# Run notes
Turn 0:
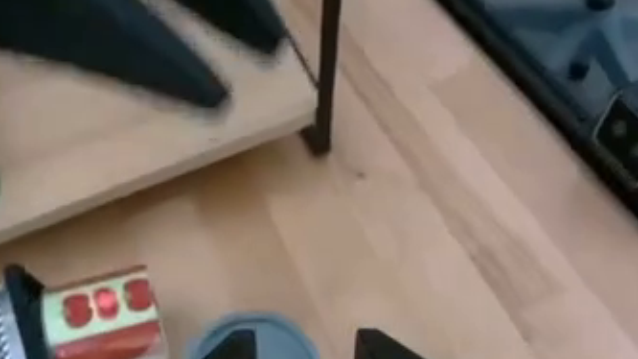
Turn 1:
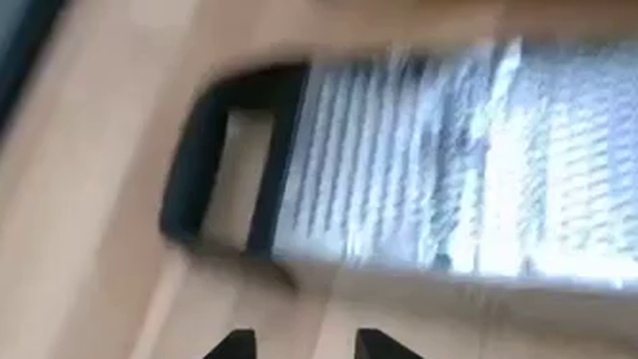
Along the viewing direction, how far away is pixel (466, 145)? Roughly 27.0 cm
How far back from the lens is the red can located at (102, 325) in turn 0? Roughly 30.2 cm
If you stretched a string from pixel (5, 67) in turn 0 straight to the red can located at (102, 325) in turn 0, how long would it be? Roughly 26.9 cm
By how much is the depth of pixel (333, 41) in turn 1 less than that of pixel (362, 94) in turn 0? 7.8 cm
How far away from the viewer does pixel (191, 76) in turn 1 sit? Roughly 39.6 cm
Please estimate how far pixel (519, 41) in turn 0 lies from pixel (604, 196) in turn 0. Roughly 14.0 cm
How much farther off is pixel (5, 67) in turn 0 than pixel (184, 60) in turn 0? Roughly 31.4 cm
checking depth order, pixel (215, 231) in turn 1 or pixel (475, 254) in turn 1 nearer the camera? Pixel (475, 254) in turn 1
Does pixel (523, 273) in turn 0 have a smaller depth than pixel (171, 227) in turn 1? No
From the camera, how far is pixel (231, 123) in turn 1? Roughly 36.8 cm
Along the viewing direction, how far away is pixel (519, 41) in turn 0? Roughly 47.8 cm
